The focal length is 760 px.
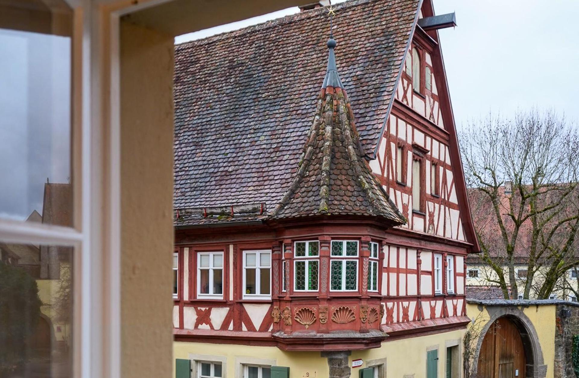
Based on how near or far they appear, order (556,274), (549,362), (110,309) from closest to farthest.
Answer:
(110,309) → (549,362) → (556,274)

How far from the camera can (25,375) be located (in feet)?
5.01

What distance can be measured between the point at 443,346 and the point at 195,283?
6753 millimetres

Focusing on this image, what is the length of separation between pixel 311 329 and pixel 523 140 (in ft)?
63.8

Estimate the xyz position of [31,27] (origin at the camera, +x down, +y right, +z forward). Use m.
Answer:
(-0.32, -0.51, 1.50)

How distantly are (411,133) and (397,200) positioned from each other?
1.72 m

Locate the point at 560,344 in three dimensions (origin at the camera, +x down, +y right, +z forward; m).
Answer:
(4.97, 8.67, 24.17)

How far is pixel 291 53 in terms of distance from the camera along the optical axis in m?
18.1

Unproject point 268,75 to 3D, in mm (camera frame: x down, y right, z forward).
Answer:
(-2730, -503, 18125)

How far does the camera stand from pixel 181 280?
15922 mm

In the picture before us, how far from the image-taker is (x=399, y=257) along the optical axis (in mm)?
16188

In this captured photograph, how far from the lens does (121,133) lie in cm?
161

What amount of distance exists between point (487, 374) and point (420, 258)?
6.03 meters

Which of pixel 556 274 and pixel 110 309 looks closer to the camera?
pixel 110 309

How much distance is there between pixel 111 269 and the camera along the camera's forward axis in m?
1.52

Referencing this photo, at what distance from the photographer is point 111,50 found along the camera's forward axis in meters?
1.57

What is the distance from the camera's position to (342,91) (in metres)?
15.4

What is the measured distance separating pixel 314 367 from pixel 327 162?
3829 mm

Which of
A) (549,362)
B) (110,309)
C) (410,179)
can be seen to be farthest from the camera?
(549,362)

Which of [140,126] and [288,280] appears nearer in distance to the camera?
[140,126]

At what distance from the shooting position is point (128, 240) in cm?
161

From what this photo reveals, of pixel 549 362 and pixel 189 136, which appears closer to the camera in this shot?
pixel 189 136

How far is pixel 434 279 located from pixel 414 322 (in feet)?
5.76
